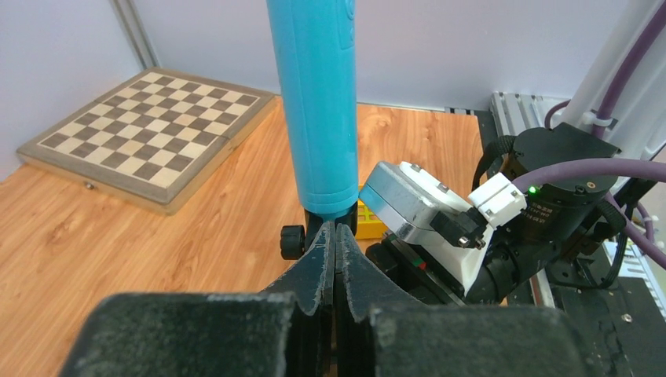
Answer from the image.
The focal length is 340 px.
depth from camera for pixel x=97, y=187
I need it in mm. 480 mm.
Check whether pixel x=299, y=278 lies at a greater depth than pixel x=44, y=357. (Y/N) N
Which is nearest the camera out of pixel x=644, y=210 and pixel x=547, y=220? I'd say pixel x=547, y=220.
